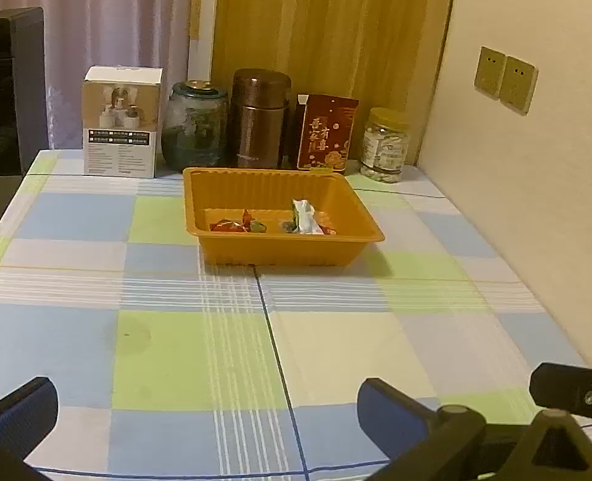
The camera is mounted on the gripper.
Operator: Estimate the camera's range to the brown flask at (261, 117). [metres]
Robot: Its depth is about 0.826 m.
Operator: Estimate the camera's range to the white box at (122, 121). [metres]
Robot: Its depth is about 0.731 m.
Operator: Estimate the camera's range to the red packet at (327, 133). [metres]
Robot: Its depth is about 0.880 m.
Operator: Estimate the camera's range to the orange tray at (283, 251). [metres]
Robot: Its depth is about 0.619 m.
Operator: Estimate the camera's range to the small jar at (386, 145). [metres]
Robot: Its depth is about 0.920 m.
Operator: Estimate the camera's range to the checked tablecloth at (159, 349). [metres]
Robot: Its depth is about 0.466 m.
